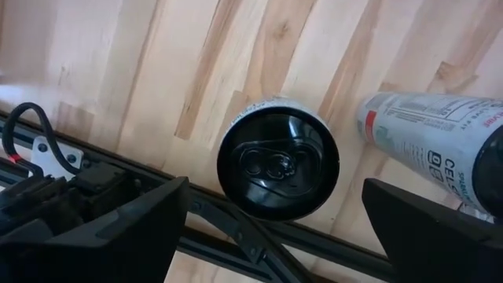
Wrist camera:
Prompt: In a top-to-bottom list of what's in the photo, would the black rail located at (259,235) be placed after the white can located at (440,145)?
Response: Yes.

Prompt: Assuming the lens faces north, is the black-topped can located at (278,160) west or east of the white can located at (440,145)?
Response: West.

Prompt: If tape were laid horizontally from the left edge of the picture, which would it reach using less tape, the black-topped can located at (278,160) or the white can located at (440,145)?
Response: The black-topped can.

